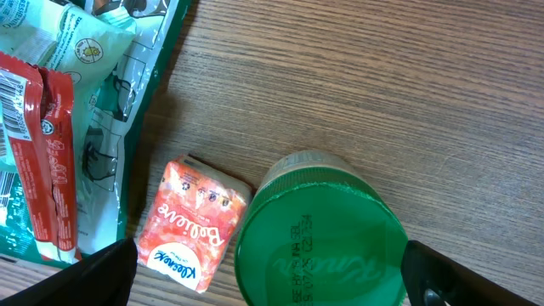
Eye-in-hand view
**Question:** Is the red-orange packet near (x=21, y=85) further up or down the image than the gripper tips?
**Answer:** In the image, the red-orange packet near (x=21, y=85) appears further up.

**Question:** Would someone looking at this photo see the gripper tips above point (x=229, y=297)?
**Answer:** Yes.

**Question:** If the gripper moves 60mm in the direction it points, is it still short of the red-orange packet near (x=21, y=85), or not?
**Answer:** no

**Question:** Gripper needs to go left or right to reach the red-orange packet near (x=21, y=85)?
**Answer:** That's left.

